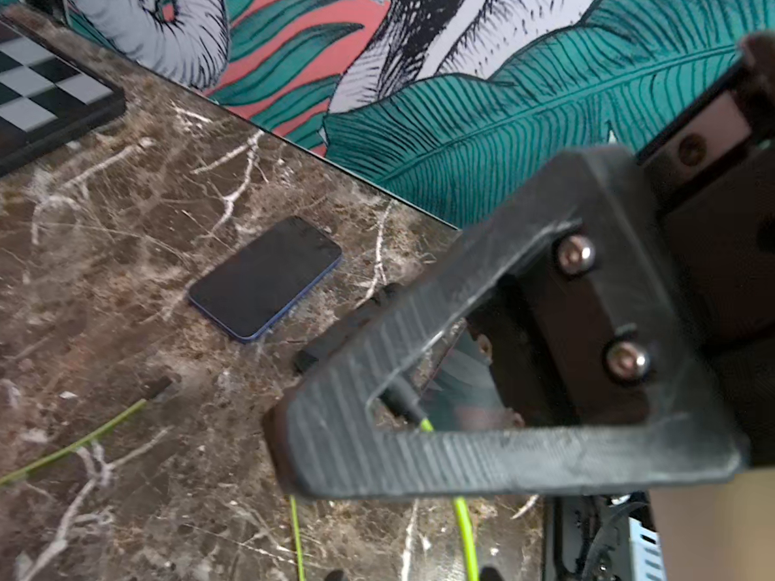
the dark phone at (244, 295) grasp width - 2.9 inches
